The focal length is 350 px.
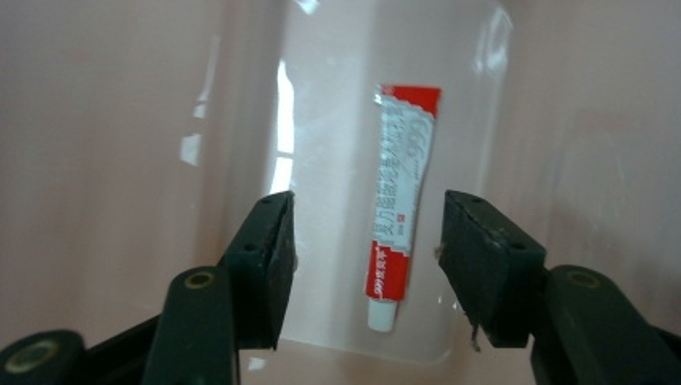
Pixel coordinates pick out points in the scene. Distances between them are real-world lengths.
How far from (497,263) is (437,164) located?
0.12m

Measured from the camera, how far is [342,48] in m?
0.19

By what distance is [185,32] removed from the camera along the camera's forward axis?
204 mm

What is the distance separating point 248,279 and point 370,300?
0.14 meters

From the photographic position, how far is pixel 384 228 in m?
0.20

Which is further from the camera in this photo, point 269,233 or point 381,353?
point 381,353

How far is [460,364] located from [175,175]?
0.659 feet

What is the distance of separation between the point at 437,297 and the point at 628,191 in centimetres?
11.6

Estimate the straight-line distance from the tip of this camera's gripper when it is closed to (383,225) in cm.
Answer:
8.5

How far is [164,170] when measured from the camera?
21.1 centimetres

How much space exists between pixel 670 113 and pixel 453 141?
0.11 m

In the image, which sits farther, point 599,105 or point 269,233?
point 599,105

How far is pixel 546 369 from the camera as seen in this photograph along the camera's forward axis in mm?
64

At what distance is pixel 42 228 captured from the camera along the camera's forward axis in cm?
22.3

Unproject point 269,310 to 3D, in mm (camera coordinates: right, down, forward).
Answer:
(-15, 25, 73)

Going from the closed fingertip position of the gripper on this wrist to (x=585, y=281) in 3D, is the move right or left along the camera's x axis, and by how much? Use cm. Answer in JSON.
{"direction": "right", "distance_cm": 3.7}

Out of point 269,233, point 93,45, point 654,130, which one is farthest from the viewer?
point 93,45

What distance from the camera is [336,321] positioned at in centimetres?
20.5

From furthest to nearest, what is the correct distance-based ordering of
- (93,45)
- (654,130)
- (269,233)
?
(93,45) > (654,130) > (269,233)

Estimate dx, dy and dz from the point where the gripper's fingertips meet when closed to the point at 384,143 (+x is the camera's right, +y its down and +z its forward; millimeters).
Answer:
(15, -35, 81)

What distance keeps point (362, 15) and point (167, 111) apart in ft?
0.42

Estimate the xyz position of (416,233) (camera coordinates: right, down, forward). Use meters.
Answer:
(0.043, 0.023, 0.197)

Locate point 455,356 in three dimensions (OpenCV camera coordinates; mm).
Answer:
(66, 94, 199)

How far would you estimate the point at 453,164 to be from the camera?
192 mm

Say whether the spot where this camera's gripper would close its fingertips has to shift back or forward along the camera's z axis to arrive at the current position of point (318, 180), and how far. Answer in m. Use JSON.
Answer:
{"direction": "forward", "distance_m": 0.086}

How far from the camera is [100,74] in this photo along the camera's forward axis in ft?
0.69
